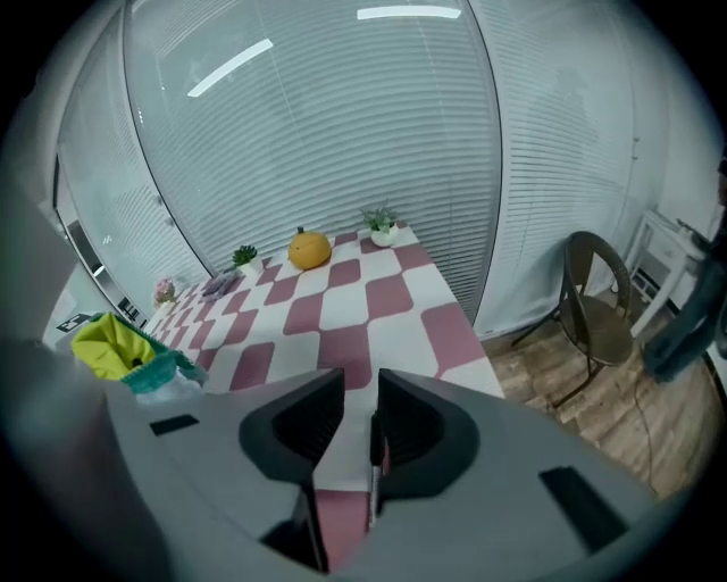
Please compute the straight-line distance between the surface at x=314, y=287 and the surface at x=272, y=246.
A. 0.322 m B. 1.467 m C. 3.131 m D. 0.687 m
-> A.
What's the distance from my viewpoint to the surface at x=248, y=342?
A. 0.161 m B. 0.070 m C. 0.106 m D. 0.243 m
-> D.
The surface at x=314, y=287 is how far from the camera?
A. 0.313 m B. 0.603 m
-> A.
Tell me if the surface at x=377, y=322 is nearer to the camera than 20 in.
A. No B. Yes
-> B.
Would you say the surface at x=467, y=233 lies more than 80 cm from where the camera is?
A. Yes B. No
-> B.
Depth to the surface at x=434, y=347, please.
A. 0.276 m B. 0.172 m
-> B.
